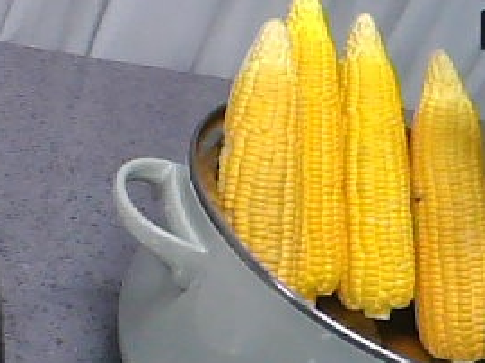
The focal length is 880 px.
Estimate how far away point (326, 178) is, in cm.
49.1
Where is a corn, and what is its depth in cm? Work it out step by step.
Location: (449, 162)
Endpoints: (448, 56), (458, 361)
Size in the image = √((458 − 448)² + (361 − 56)²) = 305 px
True size ≈ 17.6 cm
Depth = focal length × true size / size in the image = 880 × 17.6 / 305 = 50.8 cm
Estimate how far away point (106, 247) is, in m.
0.58
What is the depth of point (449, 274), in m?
0.50
